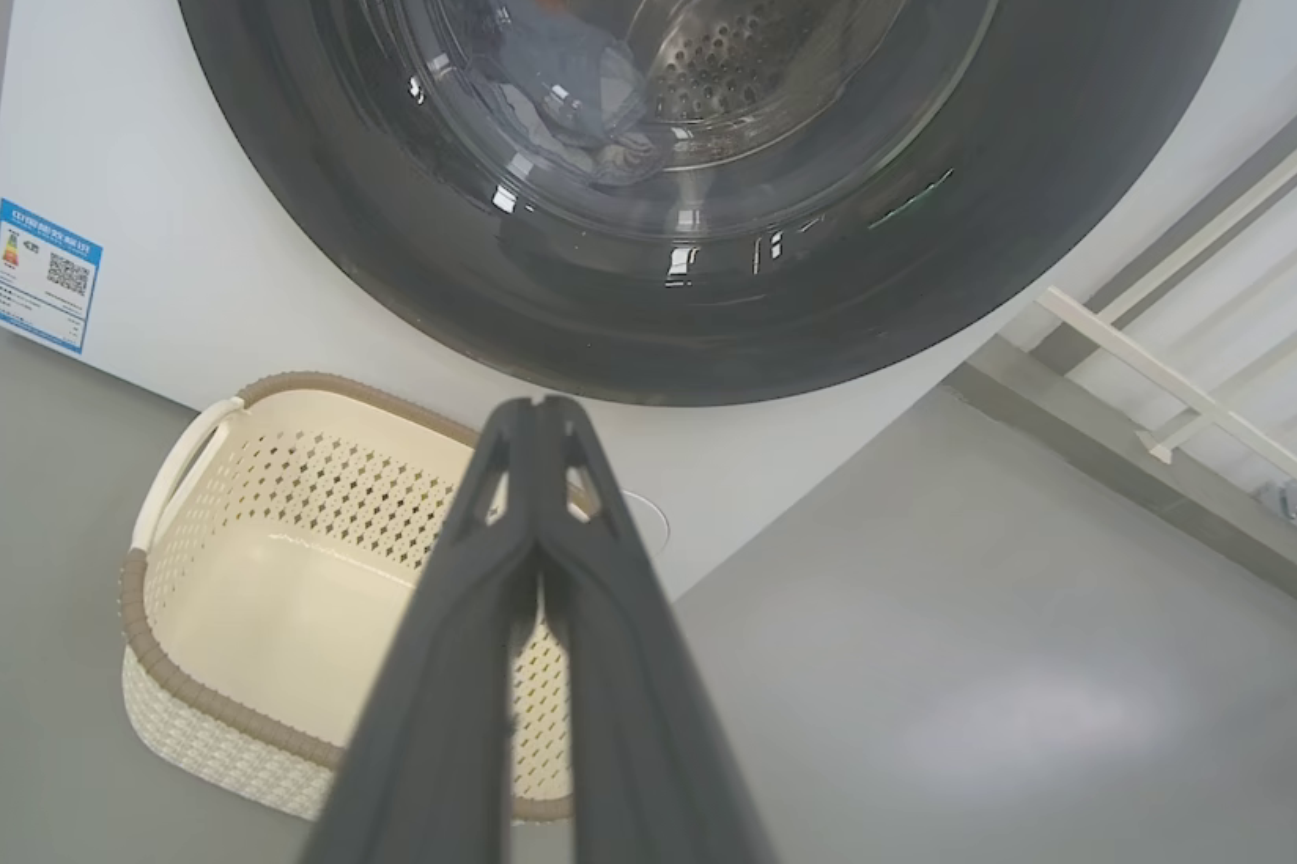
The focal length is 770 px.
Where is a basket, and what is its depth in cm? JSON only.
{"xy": [291, 487], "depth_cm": 56.9}
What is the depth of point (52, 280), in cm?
52.5
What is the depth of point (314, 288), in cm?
51.4
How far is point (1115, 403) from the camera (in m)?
1.83
